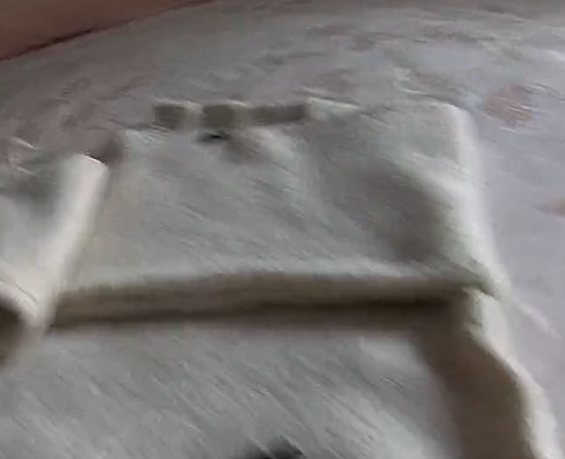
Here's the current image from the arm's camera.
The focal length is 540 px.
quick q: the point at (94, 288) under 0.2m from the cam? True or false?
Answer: false
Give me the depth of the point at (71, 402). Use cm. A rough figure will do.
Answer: roughly 20cm
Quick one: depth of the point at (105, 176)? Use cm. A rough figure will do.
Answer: roughly 34cm
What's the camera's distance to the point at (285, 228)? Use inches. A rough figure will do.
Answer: roughly 10in
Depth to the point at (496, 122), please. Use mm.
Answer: roughly 373mm
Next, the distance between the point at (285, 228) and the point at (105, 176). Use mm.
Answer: roughly 145mm
